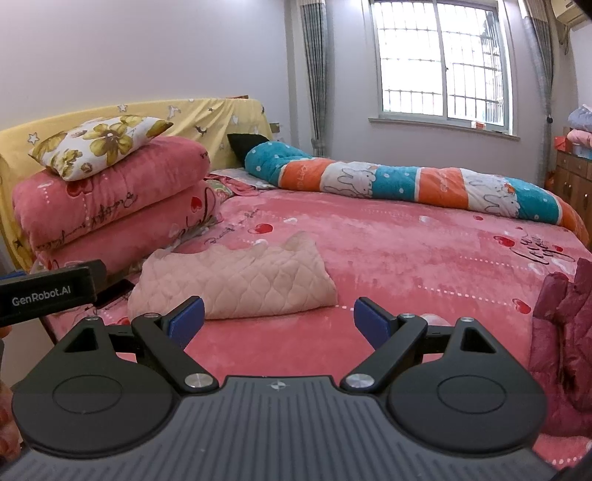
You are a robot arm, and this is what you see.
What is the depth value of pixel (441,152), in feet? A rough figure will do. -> 7 ft
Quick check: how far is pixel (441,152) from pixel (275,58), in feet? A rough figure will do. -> 6 ft
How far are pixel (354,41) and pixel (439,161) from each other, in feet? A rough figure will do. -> 5 ft
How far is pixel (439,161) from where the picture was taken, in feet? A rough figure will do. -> 7 ft
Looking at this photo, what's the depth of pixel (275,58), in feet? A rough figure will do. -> 7 ft
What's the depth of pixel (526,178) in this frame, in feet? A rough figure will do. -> 6 ft
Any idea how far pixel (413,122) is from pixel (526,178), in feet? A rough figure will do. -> 4 ft
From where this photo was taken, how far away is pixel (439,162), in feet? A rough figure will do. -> 7 ft
